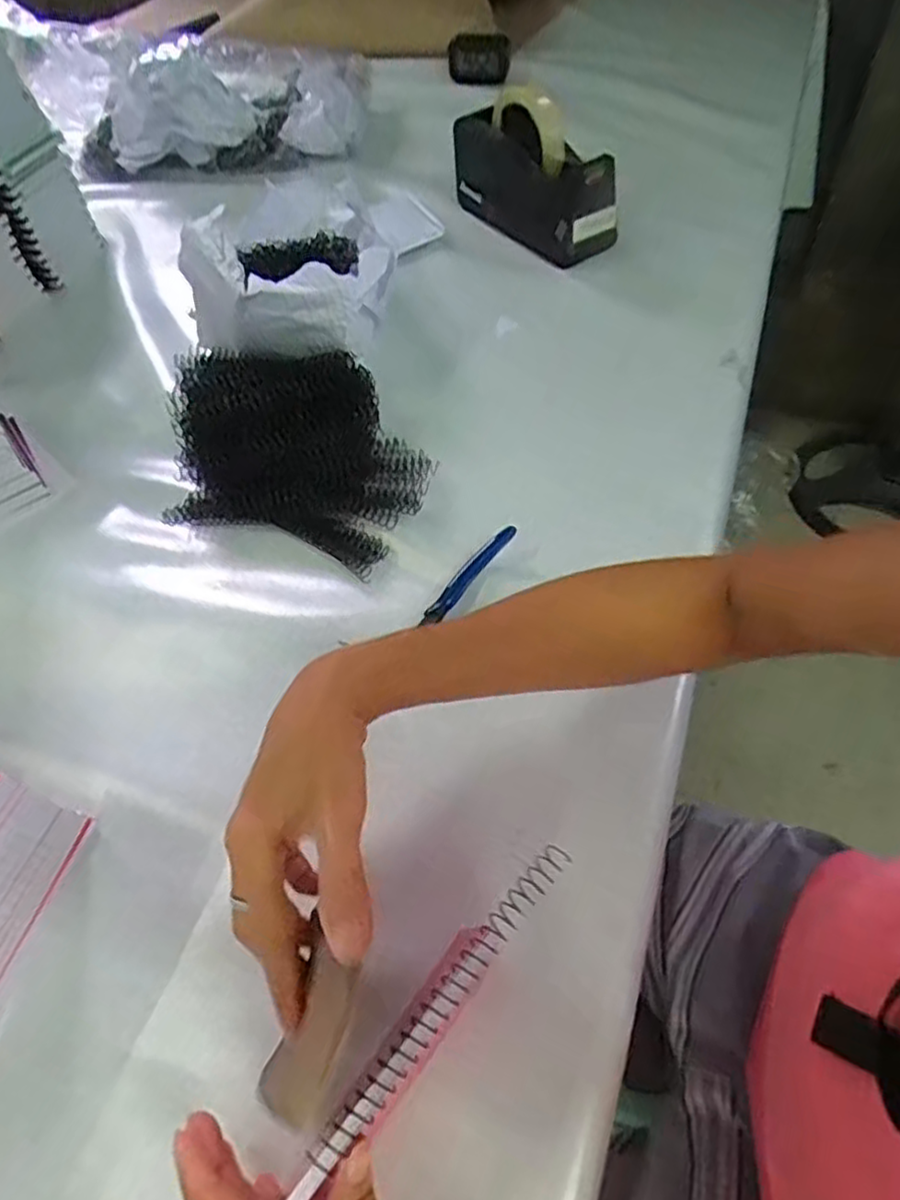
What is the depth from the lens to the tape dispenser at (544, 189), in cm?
73.7
